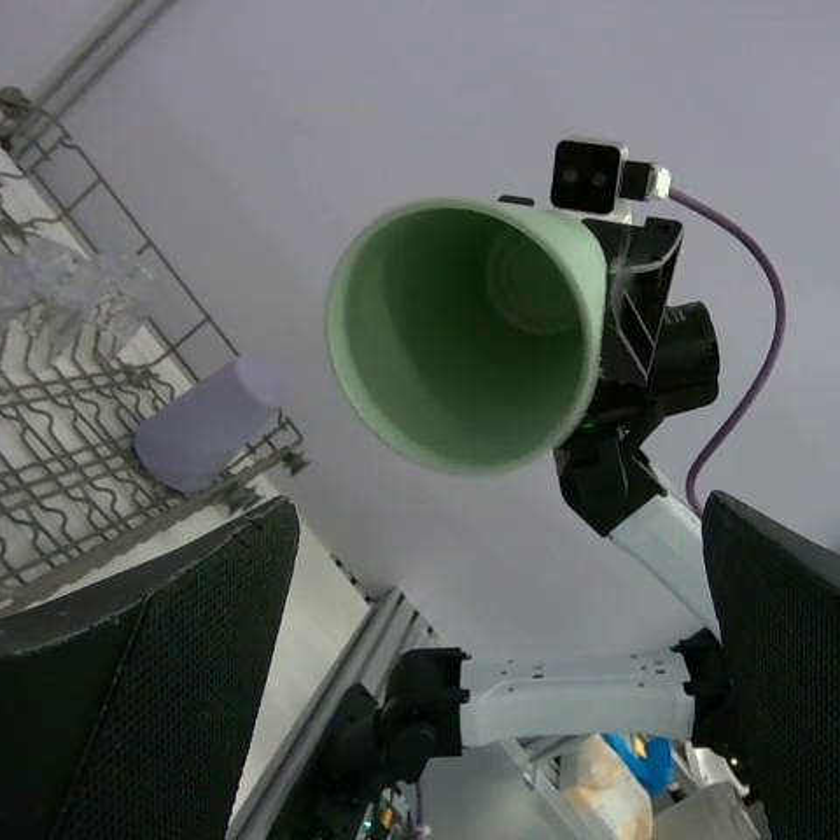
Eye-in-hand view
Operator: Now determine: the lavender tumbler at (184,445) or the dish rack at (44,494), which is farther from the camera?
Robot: the lavender tumbler
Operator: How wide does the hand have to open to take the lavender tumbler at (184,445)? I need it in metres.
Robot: about 0.073 metres
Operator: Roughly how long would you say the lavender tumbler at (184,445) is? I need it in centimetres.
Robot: about 14.5 centimetres
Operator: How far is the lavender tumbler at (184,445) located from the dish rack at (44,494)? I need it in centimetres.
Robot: about 12.5 centimetres
